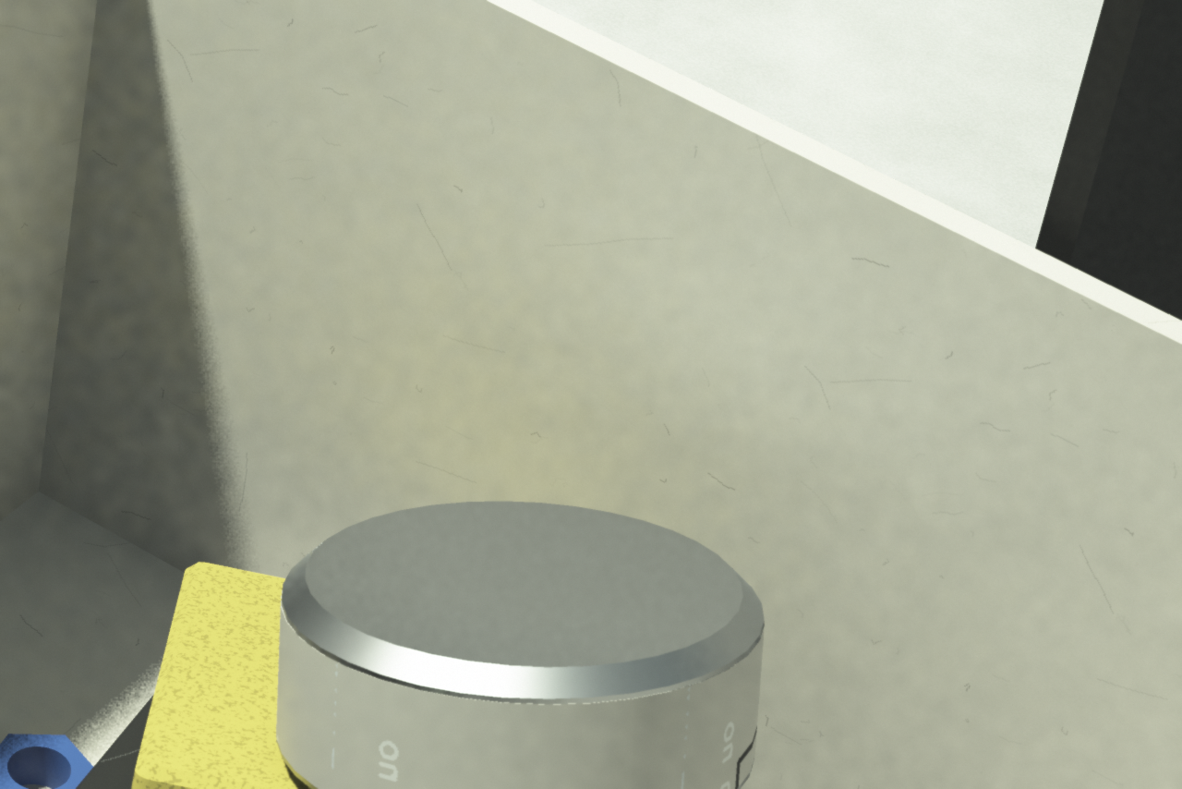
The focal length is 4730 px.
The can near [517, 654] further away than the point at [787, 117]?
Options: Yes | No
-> No
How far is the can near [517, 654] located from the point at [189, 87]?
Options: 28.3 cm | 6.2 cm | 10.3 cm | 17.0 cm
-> 17.0 cm
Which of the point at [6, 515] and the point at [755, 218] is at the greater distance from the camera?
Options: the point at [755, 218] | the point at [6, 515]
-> the point at [6, 515]
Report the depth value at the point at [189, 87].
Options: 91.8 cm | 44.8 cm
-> 91.8 cm
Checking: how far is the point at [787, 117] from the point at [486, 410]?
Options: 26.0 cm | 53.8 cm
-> 26.0 cm
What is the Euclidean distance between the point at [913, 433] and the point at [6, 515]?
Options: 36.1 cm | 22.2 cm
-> 22.2 cm
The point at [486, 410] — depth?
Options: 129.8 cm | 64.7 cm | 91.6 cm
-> 91.6 cm
